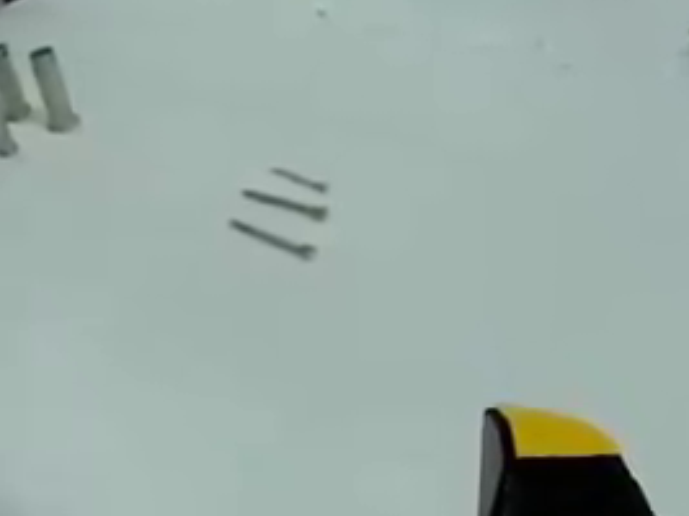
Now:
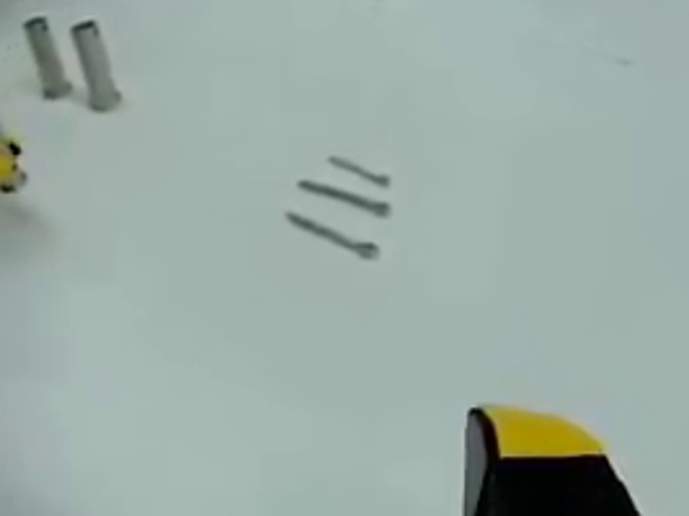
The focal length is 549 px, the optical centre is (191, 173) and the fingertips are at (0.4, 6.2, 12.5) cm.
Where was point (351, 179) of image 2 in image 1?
[291, 187]
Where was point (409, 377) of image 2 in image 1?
[349, 372]
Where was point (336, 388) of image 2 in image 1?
[280, 383]
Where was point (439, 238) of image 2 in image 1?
[379, 242]
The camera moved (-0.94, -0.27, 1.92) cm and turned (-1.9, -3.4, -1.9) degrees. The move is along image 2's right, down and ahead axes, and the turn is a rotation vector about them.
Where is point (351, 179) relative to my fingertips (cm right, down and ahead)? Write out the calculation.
Match in image 1: (291, 187)
Lens distortion: too large to triangulate
Depth by eye: about 29.3 cm
Right of the camera: about 8.7 cm
Down from the camera: about 0.3 cm
Offset = (right, down, depth) - fingertips = (8.7, 0.3, 29.3) - (0.4, 6.2, 12.5) = (8.3, -5.9, 16.8) cm
If I closed now, would that point be between the fingertips? no
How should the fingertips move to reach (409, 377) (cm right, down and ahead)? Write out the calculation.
Match in image 1: (349, 372)
Lens distortion: too large to triangulate
Depth by eye: about 19.3 cm
Right of the camera: about 8.5 cm
Down from the camera: about 8.0 cm
Offset = (right, down, depth) - fingertips = (8.5, 8.0, 19.3) - (0.4, 6.2, 12.5) = (8.1, 1.8, 6.8) cm
If I closed now, would that point be between the fingertips? no
